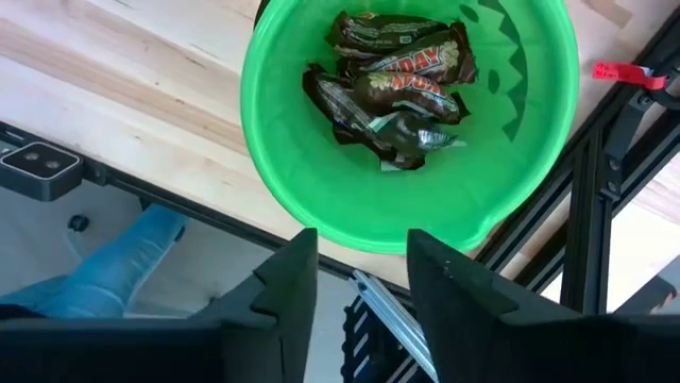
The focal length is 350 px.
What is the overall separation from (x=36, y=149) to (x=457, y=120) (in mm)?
365

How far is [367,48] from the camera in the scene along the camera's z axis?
238mm

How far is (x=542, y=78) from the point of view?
0.180m

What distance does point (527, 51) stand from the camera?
0.586ft

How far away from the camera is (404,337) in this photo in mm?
351

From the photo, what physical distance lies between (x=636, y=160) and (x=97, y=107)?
18.99 inches

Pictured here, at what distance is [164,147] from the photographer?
1.090 ft

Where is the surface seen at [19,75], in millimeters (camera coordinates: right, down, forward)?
(-287, -104, 309)

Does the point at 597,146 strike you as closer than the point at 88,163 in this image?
Yes

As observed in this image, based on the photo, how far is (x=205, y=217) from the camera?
0.365 metres

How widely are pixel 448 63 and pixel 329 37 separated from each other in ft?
0.265

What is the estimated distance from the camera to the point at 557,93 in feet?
0.583

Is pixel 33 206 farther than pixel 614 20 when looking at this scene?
Yes

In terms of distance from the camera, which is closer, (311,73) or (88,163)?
(311,73)

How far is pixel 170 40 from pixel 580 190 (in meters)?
0.357

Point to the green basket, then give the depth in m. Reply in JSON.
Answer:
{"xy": [409, 118], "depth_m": 0.235}

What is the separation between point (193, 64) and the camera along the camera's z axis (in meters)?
0.297

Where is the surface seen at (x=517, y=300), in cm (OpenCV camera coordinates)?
(3.4, 2.1, 6.4)
